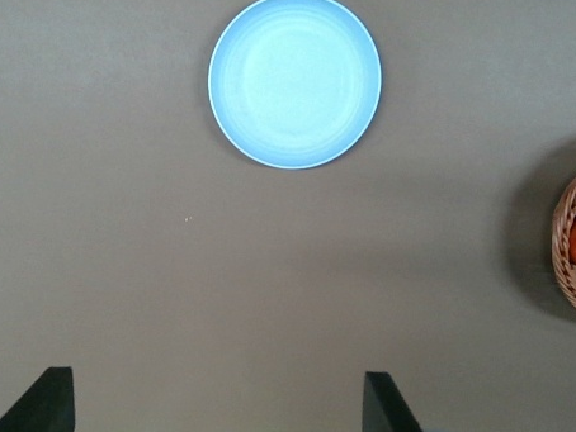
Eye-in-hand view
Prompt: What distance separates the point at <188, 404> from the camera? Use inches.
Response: 27 in

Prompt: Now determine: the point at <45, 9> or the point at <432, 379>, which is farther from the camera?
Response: the point at <432, 379>

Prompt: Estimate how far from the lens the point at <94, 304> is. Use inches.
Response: 25 in

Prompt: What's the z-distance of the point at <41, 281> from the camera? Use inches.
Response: 25 in

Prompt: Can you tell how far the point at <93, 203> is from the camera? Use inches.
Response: 24 in

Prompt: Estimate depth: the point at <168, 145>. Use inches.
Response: 24 in

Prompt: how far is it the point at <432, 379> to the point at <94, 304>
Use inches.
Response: 18 in

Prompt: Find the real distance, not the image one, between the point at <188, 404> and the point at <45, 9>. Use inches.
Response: 21 in

